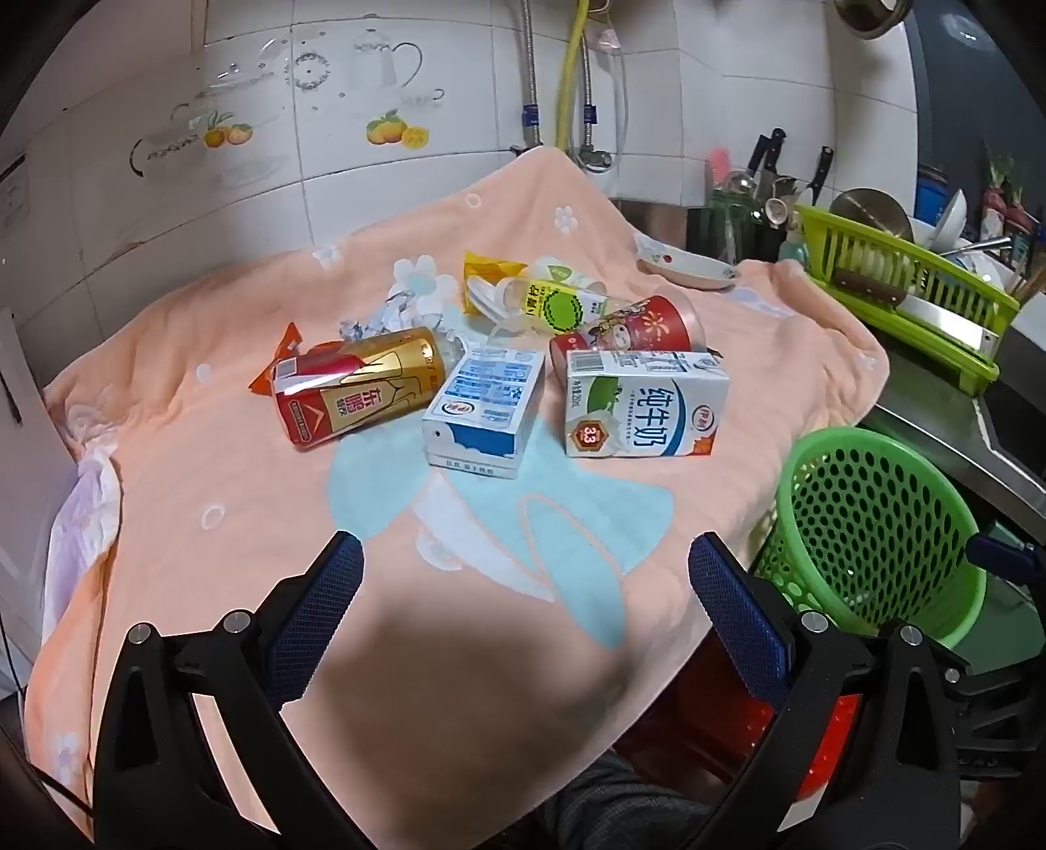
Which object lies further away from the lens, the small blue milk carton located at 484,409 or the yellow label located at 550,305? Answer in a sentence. In this photo, of the small blue milk carton located at 484,409 and the yellow label located at 550,305, the more distant one is the yellow label.
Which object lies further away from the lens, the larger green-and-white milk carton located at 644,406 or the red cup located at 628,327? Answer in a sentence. In this photo, of the larger green-and-white milk carton located at 644,406 and the red cup located at 628,327, the more distant one is the red cup.
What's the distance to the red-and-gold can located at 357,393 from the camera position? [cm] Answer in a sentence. The depth of the red-and-gold can located at 357,393 is 29.0 cm.
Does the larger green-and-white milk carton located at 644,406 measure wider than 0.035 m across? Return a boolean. True
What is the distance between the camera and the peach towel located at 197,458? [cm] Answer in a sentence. The peach towel located at 197,458 lies at roughly 29.2 cm from the camera.
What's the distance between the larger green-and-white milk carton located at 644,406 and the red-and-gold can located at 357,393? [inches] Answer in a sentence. distance from the larger green-and-white milk carton located at 644,406 to the red-and-gold can located at 357,393 is roughly 8.3 in
